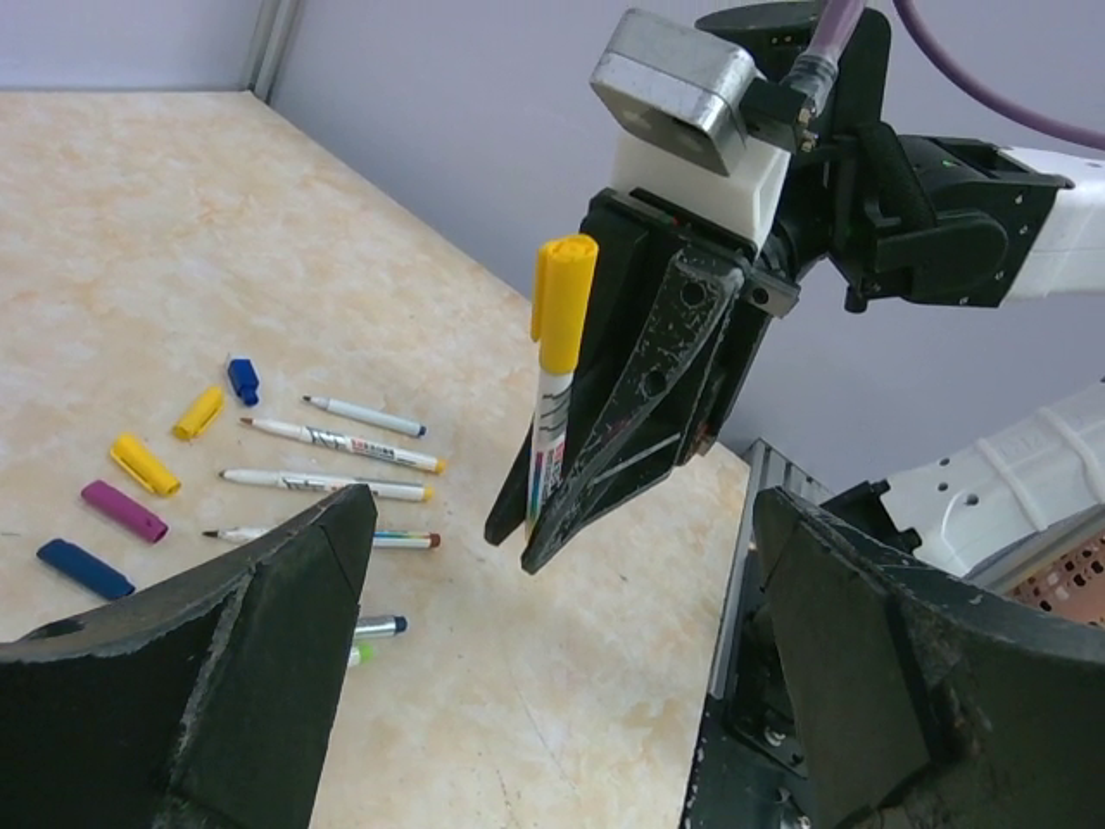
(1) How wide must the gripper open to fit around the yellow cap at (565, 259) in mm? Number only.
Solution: 14
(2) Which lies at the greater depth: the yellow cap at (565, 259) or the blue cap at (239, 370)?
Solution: blue cap
